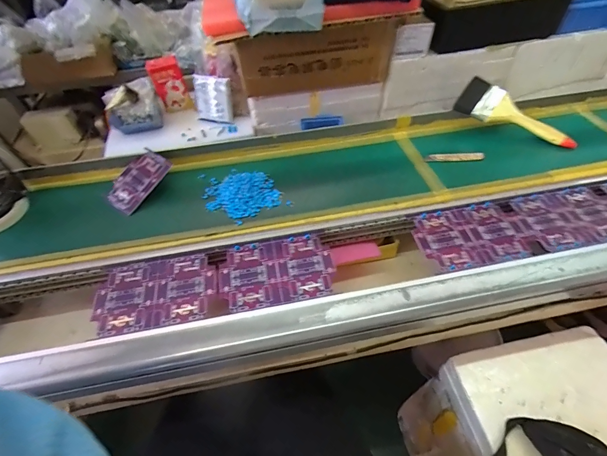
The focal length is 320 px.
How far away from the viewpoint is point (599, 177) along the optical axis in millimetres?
566

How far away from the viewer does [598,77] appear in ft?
2.91

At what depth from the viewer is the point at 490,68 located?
2.475 ft

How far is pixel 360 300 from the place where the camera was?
41.5 centimetres

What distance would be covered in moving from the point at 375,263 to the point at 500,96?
1.386ft

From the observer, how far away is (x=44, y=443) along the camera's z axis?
177 millimetres

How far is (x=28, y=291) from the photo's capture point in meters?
0.47

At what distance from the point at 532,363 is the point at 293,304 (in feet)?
1.50

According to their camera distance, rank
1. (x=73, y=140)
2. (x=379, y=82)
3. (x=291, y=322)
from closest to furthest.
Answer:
(x=291, y=322) < (x=379, y=82) < (x=73, y=140)

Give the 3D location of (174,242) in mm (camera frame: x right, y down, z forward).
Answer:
(-189, 22, 476)

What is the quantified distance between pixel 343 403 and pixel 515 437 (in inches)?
35.88

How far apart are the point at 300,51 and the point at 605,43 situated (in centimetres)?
80.1

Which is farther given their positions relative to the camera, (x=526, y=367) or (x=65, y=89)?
(x=65, y=89)

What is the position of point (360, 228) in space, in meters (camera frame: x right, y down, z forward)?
(0.091, 0.000, 0.515)

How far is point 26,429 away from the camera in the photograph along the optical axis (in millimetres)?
168

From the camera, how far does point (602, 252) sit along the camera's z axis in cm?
46.2

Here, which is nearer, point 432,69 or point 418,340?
point 418,340

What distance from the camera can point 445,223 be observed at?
50.9 cm

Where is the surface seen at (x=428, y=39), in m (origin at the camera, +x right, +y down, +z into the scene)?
(0.264, -0.398, 0.684)

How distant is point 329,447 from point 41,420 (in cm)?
133.8

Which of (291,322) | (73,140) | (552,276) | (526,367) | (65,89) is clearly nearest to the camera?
(291,322)

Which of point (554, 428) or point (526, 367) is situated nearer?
point (554, 428)

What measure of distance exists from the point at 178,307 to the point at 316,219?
234mm
